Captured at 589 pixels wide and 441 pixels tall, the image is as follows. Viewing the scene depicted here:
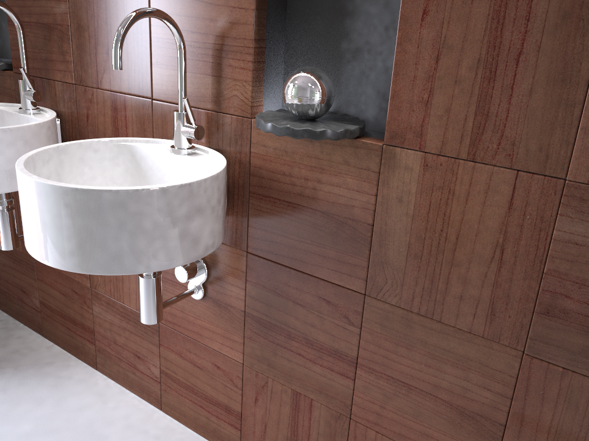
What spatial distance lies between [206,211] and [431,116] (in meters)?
0.46

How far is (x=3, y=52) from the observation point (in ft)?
6.17

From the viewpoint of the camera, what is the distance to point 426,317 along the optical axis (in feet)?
3.45

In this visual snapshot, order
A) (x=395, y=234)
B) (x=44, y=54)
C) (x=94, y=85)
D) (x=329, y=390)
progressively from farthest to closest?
(x=44, y=54), (x=94, y=85), (x=329, y=390), (x=395, y=234)

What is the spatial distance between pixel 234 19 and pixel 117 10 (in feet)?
1.24

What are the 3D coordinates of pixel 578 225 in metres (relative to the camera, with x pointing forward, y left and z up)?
(0.85, -0.44, -0.01)

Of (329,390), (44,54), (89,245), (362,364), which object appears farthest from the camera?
(44,54)

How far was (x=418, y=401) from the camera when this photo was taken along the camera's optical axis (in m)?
1.11

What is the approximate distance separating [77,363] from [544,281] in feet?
5.14

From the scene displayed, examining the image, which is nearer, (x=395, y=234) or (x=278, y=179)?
(x=395, y=234)

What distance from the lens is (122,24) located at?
1032mm

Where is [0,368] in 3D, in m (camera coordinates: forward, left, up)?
(1.82, 0.99, -0.50)

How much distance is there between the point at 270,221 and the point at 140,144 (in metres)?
0.37

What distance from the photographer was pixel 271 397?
53.8 inches

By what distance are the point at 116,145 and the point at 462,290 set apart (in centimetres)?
85

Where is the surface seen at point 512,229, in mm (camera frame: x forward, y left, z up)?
(913, -367, -15)

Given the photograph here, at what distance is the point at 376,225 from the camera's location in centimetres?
106

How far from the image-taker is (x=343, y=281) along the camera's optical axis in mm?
1144

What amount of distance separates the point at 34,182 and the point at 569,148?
2.94 ft

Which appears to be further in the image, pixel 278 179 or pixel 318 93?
pixel 278 179

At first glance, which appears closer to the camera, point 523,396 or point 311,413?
point 523,396

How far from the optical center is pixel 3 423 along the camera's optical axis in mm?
1587

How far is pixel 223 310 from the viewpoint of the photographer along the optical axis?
1388 millimetres
